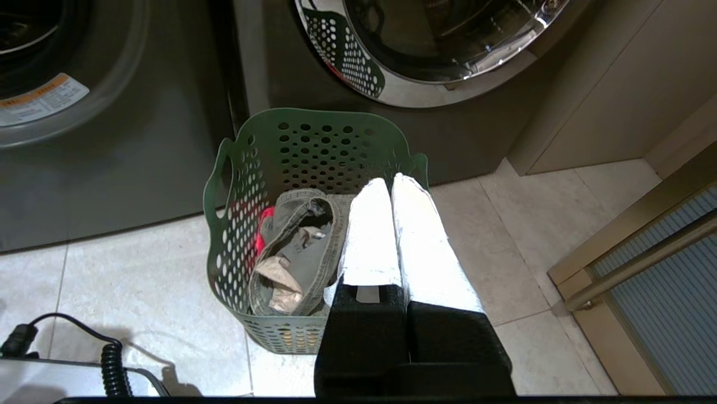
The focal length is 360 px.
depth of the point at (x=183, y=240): 80.0 centimeters
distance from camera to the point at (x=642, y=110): 95.7 centimeters
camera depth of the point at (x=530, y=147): 99.8 centimeters
